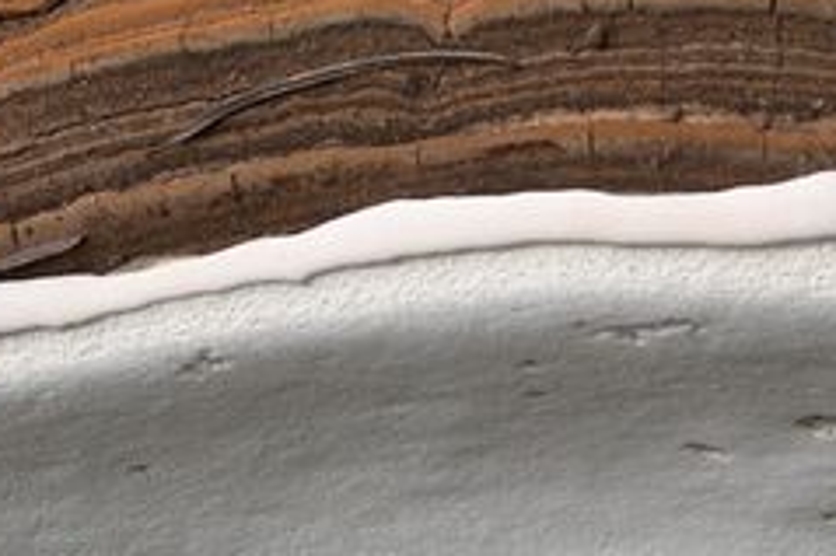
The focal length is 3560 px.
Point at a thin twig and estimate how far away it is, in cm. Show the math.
Pixel: (330, 78)
Opposite edges: (169, 138), (508, 57)
Size in pixels = √((508 − 169)² + (138 − 57)²) = 349 px
Actual size ≈ 3.5 cm
Depth = focal length × actual size / size in pixels = 3560 × 3.5 / 349 = 35.7 cm
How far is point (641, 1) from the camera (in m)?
0.351
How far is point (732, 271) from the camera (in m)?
0.342
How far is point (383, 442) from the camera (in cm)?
37.4
